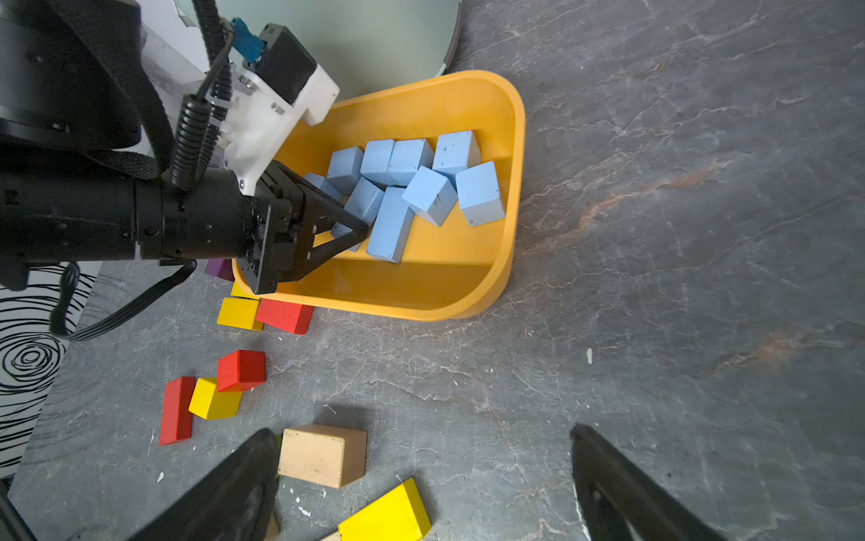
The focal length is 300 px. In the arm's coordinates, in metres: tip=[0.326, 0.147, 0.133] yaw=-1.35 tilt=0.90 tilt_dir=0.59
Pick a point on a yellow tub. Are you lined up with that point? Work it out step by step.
Yellow tub: at (448, 278)
Going straight down, the gripper lands at: (502, 416)
Gap right in the image ≈ -0.033 m
Gap up in the image ≈ 0.092 m
Image right, in the arm's axes = (cos(yaw), sin(yaw)) = (cos(-1.35), sin(-1.35)) = (0.219, -0.976)
Image up, in the arm's axes = (-sin(yaw), cos(yaw)) = (0.976, 0.219)
Move = gap right × image right + gap up × image up = -0.033 × (0.219, -0.976) + 0.092 × (0.976, 0.219) = (0.083, 0.052) m
Goal = tip + move = (0.326, 0.147) + (0.083, 0.052) = (0.409, 0.199) m
Distance to move = √(0.083² + 0.052²) = 0.098 m
Lined up (within 0.02 m)? 0.098 ≥ 0.02, so no
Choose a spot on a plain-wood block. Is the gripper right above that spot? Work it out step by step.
Plain-wood block: at (322, 457)
Going straight down, the gripper lands at: (502, 416)
Gap right in the image ≈ -0.123 m
Gap up in the image ≈ -0.028 m
Image right, in the arm's axes = (cos(yaw), sin(yaw)) = (cos(-1.35), sin(-1.35)) = (0.219, -0.976)
Image up, in the arm's axes = (-sin(yaw), cos(yaw)) = (0.976, 0.219)
Move = gap right × image right + gap up × image up = -0.123 × (0.219, -0.976) + (-0.028) × (0.976, 0.219) = (-0.054, 0.114) m
Goal = tip + move = (0.326, 0.147) + (-0.054, 0.114) = (0.272, 0.261) m
Distance to move = √((-0.054)² + 0.114²) = 0.126 m
Lined up (within 0.02 m)? 0.126 ≥ 0.02, so no
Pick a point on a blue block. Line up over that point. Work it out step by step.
Blue block: at (430, 194)
Going straight down, the gripper lands at: (502, 416)
Gap right in the image ≈ -0.035 m
Gap up in the image ≈ 0.147 m
Image right, in the arm's axes = (cos(yaw), sin(yaw)) = (cos(-1.35), sin(-1.35)) = (0.219, -0.976)
Image up, in the arm's axes = (-sin(yaw), cos(yaw)) = (0.976, 0.219)
Move = gap right × image right + gap up × image up = -0.035 × (0.219, -0.976) + 0.147 × (0.976, 0.219) = (0.136, 0.066) m
Goal = tip + move = (0.326, 0.147) + (0.136, 0.066) = (0.462, 0.213) m
Distance to move = √(0.136² + 0.066²) = 0.151 m
Lined up before moving (within 0.02 m)? 0.151 ≥ 0.02, so no
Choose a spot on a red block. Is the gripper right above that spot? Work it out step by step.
Red block: at (175, 431)
Going straight down, the gripper lands at: (502, 416)
Gap right in the image ≈ -0.332 m
Gap up in the image ≈ -0.025 m
Image right, in the arm's axes = (cos(yaw), sin(yaw)) = (cos(-1.35), sin(-1.35)) = (0.219, -0.976)
Image up, in the arm's axes = (-sin(yaw), cos(yaw)) = (0.976, 0.219)
Move = gap right × image right + gap up × image up = -0.332 × (0.219, -0.976) + (-0.025) × (0.976, 0.219) = (-0.097, 0.319) m
Goal = tip + move = (0.326, 0.147) + (-0.097, 0.319) = (0.229, 0.466) m
Distance to move = √((-0.097)² + 0.319²) = 0.333 m
Lined up (within 0.02 m)? 0.333 ≥ 0.02, so no
